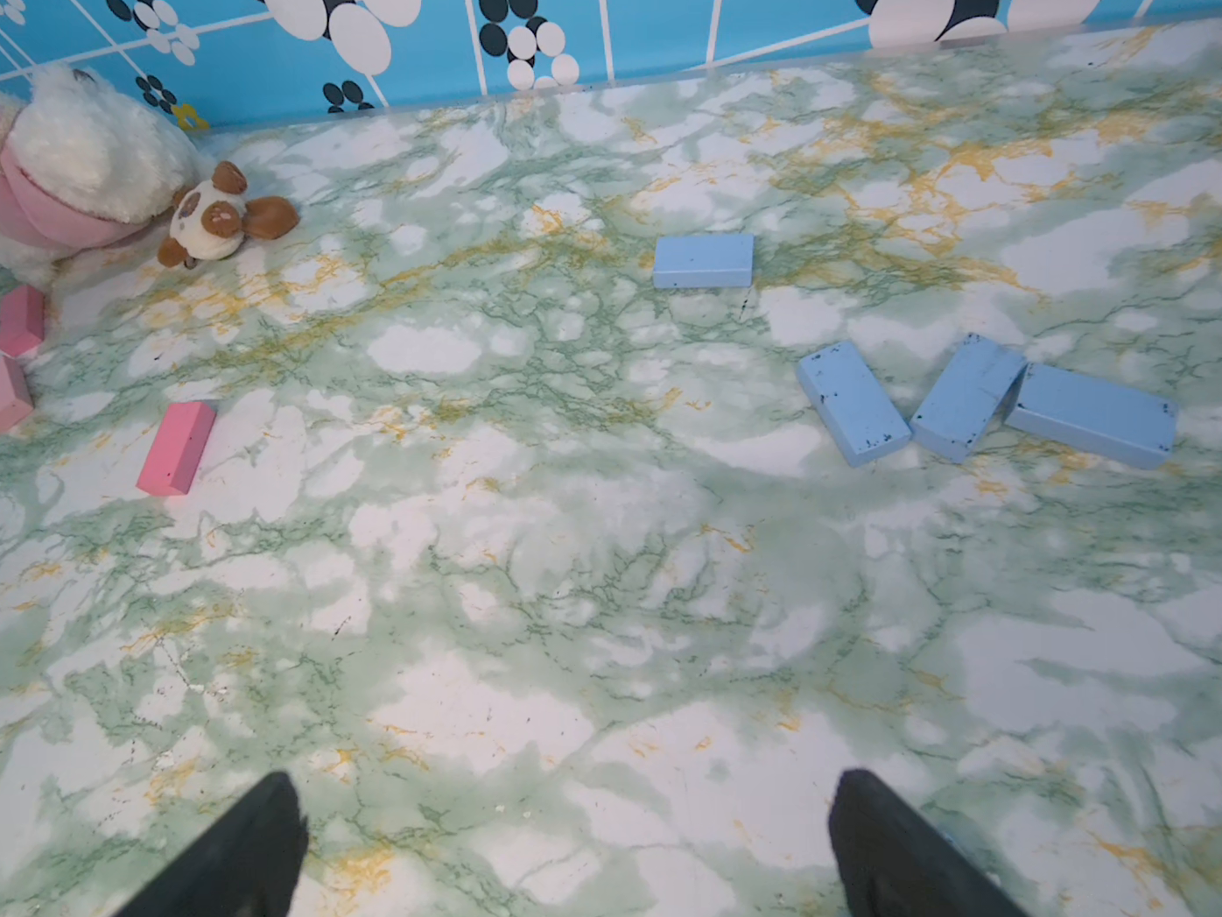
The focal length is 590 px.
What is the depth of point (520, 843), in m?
0.260
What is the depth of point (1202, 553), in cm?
25.7
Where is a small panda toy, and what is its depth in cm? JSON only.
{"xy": [213, 223], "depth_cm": 46.0}
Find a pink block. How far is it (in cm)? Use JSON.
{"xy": [178, 449], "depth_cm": 38.9}
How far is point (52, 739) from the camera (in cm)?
33.0
